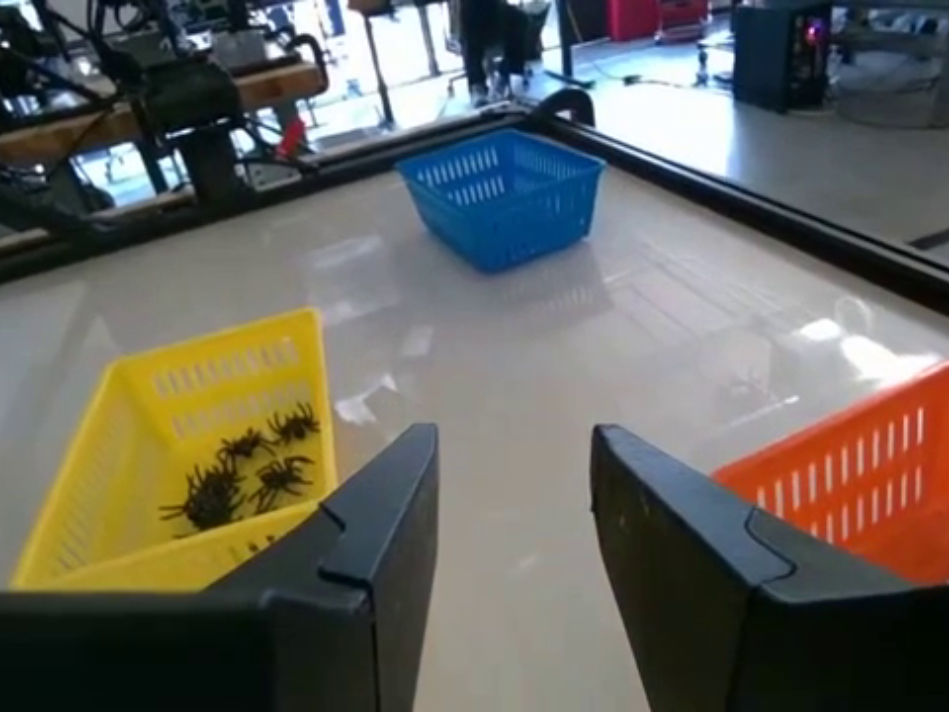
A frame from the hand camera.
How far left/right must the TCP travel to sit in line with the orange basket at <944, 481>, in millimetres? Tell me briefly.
Probably 164 millimetres right.

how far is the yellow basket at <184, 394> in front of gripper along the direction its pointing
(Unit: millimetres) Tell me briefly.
Roughly 216 millimetres.

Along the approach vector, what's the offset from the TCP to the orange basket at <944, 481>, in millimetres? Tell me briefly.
Approx. 107 millimetres.

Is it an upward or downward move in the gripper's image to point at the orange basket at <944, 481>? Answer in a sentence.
Move down in the image.

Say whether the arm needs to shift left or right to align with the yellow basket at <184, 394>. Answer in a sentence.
Pretty sure it's left.

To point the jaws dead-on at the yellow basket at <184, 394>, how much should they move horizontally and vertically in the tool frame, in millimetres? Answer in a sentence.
Shift 163 millimetres left and 86 millimetres down.

